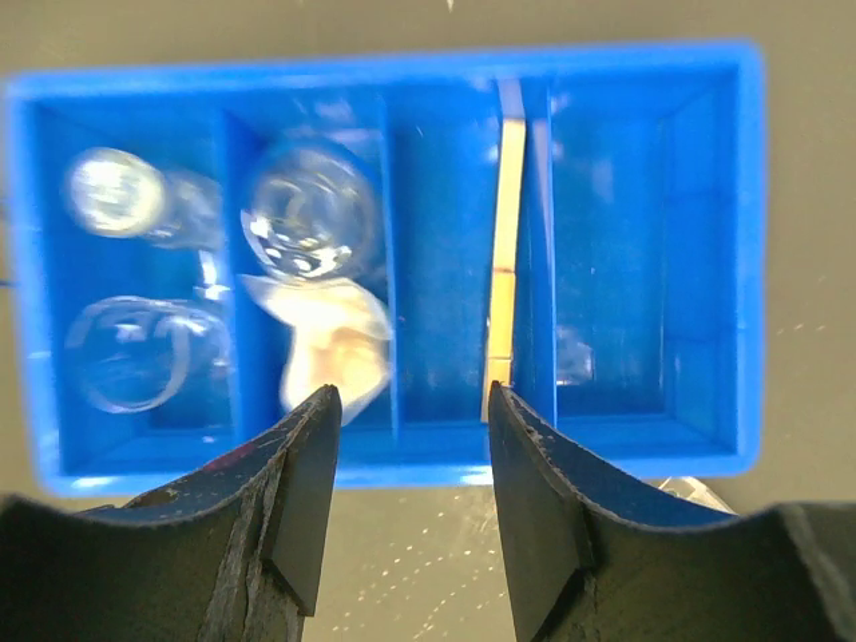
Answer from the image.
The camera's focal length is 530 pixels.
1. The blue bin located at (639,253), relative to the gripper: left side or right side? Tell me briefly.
I'd say right.
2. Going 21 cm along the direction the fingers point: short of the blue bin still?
Nope
